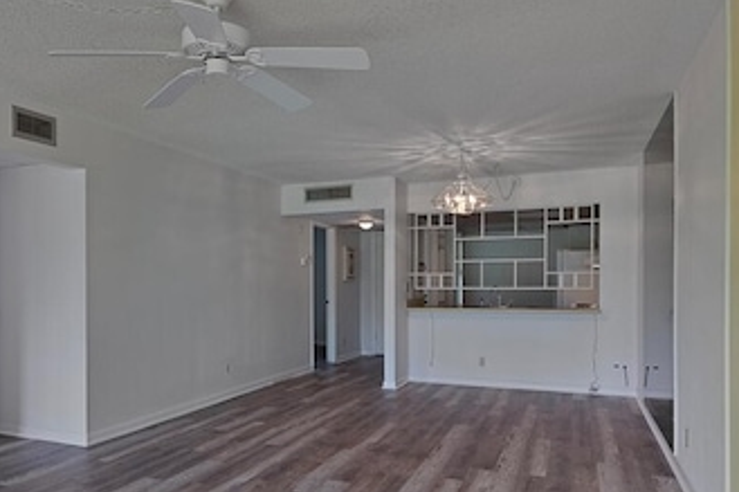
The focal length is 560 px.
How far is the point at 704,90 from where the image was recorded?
10.0 ft

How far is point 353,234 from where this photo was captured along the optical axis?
29.9 feet

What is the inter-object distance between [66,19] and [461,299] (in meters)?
5.42

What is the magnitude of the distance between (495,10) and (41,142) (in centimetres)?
298

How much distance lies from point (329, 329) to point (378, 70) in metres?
5.45

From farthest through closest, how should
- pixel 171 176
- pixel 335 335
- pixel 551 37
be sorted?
pixel 335 335
pixel 171 176
pixel 551 37

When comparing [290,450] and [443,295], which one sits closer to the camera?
[290,450]

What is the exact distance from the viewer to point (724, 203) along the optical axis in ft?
8.57

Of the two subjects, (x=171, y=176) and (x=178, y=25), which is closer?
(x=178, y=25)

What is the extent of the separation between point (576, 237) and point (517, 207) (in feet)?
2.36

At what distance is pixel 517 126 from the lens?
4583mm

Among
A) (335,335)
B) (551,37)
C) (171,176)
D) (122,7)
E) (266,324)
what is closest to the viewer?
(122,7)

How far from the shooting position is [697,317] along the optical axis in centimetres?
311

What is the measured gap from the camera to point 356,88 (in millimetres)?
3578

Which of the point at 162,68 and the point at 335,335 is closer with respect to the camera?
the point at 162,68

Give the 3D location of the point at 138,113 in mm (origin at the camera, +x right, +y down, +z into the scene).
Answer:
(-1682, -940, 3966)

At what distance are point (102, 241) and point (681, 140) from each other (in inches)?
157

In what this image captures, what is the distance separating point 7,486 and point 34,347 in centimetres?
129

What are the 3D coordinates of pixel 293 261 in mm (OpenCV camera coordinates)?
(-1012, 221, 7095)

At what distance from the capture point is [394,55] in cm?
308

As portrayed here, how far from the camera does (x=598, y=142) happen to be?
5237 millimetres

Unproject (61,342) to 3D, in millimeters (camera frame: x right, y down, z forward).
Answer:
(-2345, 738, 4018)

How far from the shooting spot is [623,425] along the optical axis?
16.1 ft
